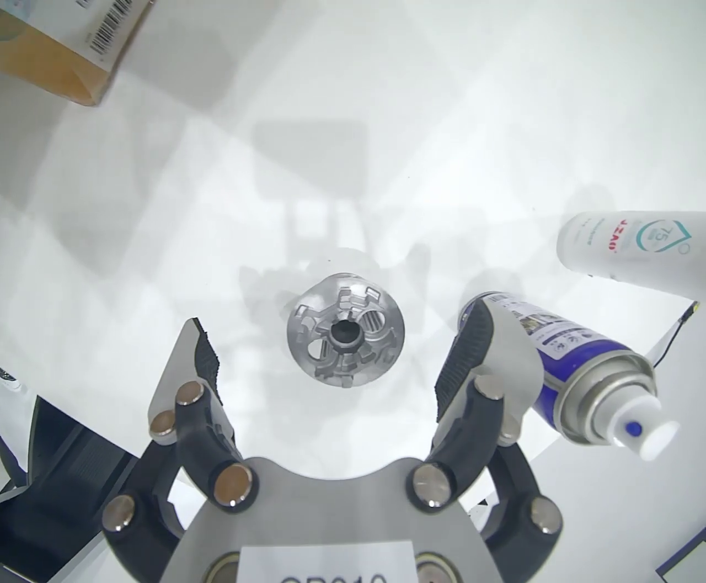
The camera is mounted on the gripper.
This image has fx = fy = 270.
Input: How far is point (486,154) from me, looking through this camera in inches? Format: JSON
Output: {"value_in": 6.2}
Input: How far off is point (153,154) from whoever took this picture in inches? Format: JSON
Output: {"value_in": 6.4}
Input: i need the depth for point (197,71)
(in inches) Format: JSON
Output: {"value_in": 5.8}
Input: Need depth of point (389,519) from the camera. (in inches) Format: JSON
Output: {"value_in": 2.1}
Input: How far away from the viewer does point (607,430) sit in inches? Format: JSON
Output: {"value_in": 3.3}
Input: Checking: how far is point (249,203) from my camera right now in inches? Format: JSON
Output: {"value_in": 6.7}
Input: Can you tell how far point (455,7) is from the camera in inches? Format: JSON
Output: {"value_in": 5.4}
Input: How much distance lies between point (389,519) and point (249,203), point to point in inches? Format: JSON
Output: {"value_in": 6.7}
